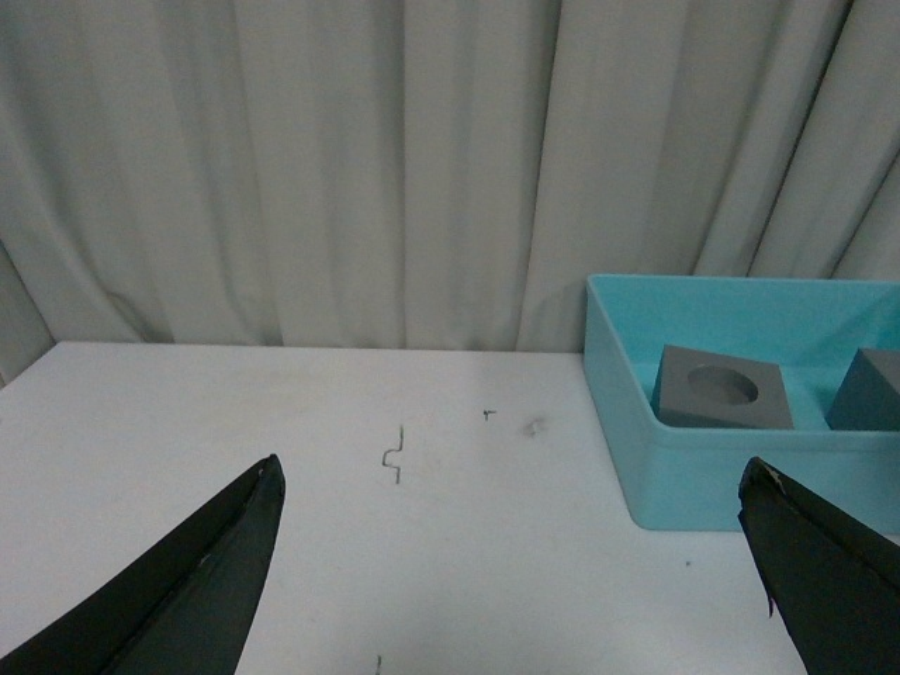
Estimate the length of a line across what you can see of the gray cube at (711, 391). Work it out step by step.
Actual size ≈ 9.2 cm
Edges: (655, 382), (787, 405)
Apparent size = √((787 - 655)² + (405 - 382)²) = 134 px
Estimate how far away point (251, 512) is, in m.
0.086
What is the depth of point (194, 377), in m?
0.567
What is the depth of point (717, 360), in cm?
44.5
